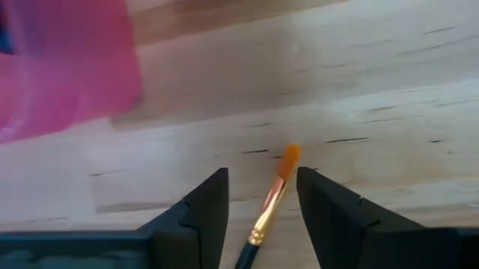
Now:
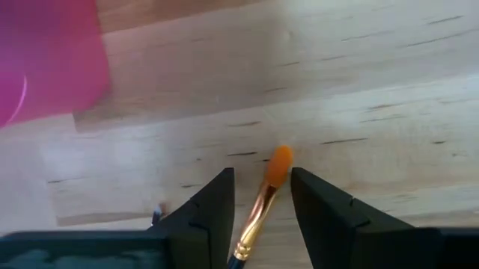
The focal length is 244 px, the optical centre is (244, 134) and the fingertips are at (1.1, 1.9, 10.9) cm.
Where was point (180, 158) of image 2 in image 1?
[200, 155]
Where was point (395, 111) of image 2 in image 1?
[395, 113]
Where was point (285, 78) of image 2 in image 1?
[294, 84]
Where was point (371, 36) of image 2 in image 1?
[373, 45]
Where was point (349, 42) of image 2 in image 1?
[352, 51]
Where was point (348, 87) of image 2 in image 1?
[352, 91]
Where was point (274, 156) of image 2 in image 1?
[284, 153]
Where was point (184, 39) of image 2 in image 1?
[204, 51]
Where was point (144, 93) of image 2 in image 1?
[171, 98]
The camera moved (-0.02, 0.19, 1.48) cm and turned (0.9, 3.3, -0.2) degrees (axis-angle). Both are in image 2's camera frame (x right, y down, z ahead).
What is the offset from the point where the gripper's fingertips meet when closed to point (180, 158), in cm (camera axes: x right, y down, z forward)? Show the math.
Match in image 1: (200, 155)
Lens distortion: small
With the camera's turn undone = (200, 155) rotated by (-0.9, -3.3, 0.2) degrees = (185, 159)
Parallax in x = 185 - 180 = 5 px, too small to triangulate
Estimated depth ≈ 11.5 cm
Right of the camera = (x - centre x) * depth / focal length = (180 - 244) * 11.5 / 244 = -3.0 cm
Down from the camera = (y - centre y) * depth / focal length = (158 - 134) * 11.5 / 244 = 1.1 cm
Offset = (right, down, depth) - fingertips = (-3.0, 1.1, 11.5) - (1.1, 1.9, 10.9) = (-4.1, -0.8, 0.6) cm
Between the fingers? maybe
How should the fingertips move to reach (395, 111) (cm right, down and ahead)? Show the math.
Match in image 1: (395, 113)
Lens distortion: small
With the camera's turn undone = (395, 113) rotated by (-0.9, -3.3, 0.2) degrees = (376, 118)
Parallax in x = 376 - 395 = -19 px
Pixels from centre = 376 - 244 = 132 px
Depth = (focal length * move right - pixels from centre * move ahead) / parallax = (244 * (-0.02) - 132 * 1.48) / (-19) = (-4.88 - 195.36) / (-19) = -200.24 / (-19) = 10.5 cm
Right of the camera = (x - centre x) * depth / focal length = (395 - 244) * 10.5 / 244 = 6.5 cm
Down from the camera = (y - centre y) * depth / focal length = (111 - 134) * 10.5 / 244 = -1.0 cm
Offset = (right, down, depth) - fingertips = (6.5, -1.0, 10.5) - (1.1, 1.9, 10.9) = (5.4, -2.9, -0.4) cm
Between the fingers? no
